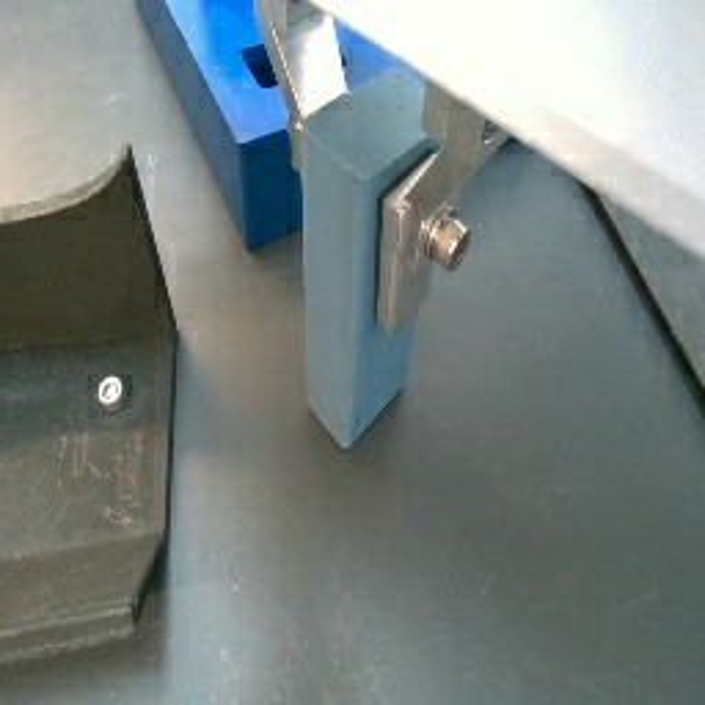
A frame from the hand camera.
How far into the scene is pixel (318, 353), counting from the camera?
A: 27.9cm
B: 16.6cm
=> B: 16.6cm
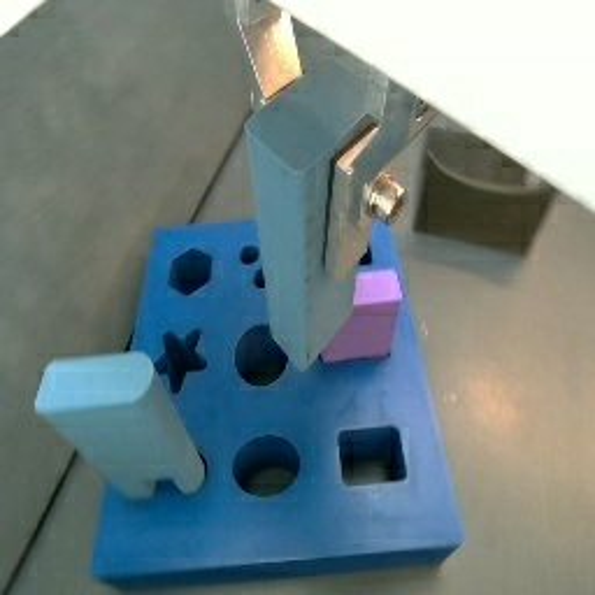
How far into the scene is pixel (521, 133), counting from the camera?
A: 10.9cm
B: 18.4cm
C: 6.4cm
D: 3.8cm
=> C: 6.4cm
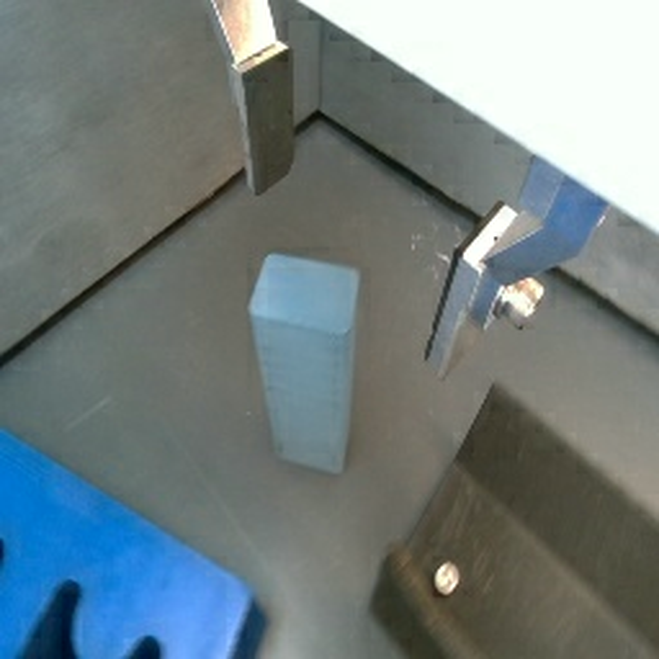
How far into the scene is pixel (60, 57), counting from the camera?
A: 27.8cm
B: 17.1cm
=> A: 27.8cm
